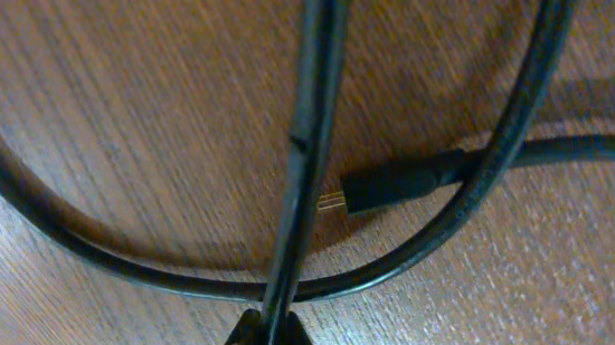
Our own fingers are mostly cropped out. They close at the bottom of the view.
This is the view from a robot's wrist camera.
Compute the lateral displacement of the small plug located at [388, 188] from the center of the fingertips. Roughly is fine.
Answer: 1 inch to the right.
Quick one: depth of the small plug located at [388, 188]? Roughly is fine.
Answer: 3 inches.
Up or down relative to the camera picture to get the arm pointing at the small plug located at [388, 188]?
Answer: Up.
